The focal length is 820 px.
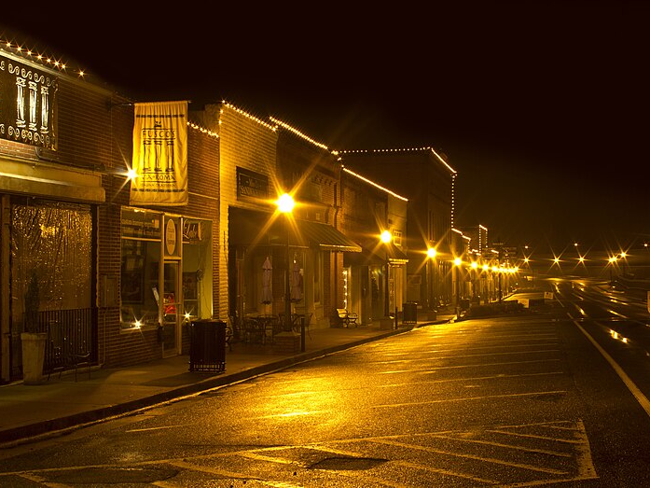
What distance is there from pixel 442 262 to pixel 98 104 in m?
48.0

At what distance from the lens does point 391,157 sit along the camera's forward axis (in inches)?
2287

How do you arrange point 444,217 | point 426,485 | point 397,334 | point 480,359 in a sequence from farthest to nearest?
point 444,217, point 397,334, point 480,359, point 426,485

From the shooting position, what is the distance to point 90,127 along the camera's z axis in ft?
52.9

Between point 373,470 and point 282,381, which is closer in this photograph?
point 373,470

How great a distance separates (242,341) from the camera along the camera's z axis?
2290 centimetres

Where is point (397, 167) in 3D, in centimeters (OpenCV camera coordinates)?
(512, -538, 5768)

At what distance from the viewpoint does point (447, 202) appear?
215 ft

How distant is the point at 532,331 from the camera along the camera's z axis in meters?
29.1

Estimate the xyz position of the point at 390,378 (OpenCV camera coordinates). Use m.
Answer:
(1.22, 2.52, 15.37)

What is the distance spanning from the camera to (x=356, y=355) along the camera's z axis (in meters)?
21.2

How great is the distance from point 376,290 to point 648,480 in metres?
32.2

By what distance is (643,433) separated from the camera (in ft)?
31.1

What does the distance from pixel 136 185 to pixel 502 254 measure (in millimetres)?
49646

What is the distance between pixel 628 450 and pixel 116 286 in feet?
36.8

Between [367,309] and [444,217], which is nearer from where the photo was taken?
[367,309]

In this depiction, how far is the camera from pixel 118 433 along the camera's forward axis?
1004cm

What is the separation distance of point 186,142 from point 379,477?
11.4 metres

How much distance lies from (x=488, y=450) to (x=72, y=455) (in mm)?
4399

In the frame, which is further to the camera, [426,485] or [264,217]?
[264,217]

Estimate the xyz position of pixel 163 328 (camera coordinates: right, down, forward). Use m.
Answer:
(-3.73, 1.96, 18.88)

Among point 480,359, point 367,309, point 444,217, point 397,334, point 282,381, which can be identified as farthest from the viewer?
point 444,217

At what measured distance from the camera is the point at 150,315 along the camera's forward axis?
18.7 meters
